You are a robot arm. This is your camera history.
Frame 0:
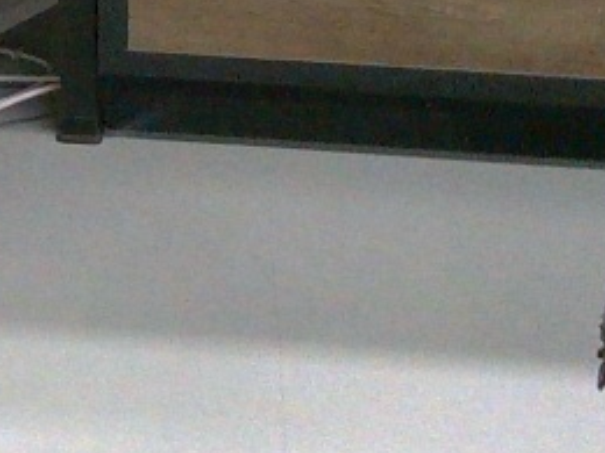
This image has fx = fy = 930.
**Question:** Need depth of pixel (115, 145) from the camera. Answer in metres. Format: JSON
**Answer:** {"answer_m": 1.019}

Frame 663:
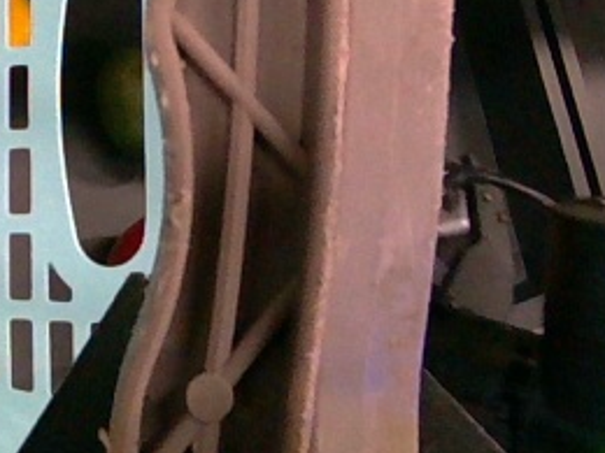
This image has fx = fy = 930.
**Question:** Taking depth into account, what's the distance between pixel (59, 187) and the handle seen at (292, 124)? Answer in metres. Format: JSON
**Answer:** {"answer_m": 0.220}

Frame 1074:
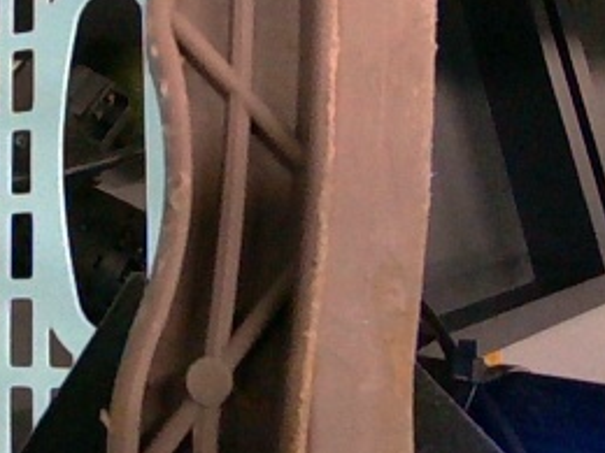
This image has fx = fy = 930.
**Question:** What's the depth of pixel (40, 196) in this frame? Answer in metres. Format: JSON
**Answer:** {"answer_m": 0.282}

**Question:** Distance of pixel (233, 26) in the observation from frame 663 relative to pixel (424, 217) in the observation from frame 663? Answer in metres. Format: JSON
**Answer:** {"answer_m": 0.021}

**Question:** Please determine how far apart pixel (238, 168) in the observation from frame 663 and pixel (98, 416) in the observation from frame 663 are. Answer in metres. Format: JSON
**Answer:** {"answer_m": 0.025}

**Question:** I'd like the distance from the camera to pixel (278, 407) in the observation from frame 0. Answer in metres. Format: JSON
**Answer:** {"answer_m": 0.786}

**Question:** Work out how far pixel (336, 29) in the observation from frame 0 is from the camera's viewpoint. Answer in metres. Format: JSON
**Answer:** {"answer_m": 0.952}

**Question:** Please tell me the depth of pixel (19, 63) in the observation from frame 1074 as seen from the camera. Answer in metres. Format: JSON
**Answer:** {"answer_m": 0.306}

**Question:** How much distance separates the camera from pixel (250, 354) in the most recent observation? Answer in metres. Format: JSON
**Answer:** {"answer_m": 0.073}

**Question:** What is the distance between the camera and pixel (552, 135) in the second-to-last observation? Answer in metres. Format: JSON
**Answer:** {"answer_m": 0.916}

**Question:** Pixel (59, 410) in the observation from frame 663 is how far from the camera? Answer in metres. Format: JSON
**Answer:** {"answer_m": 0.079}

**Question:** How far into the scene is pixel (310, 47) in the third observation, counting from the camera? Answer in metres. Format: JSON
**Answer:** {"answer_m": 0.073}

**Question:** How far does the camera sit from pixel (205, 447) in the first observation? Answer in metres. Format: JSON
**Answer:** {"answer_m": 0.749}

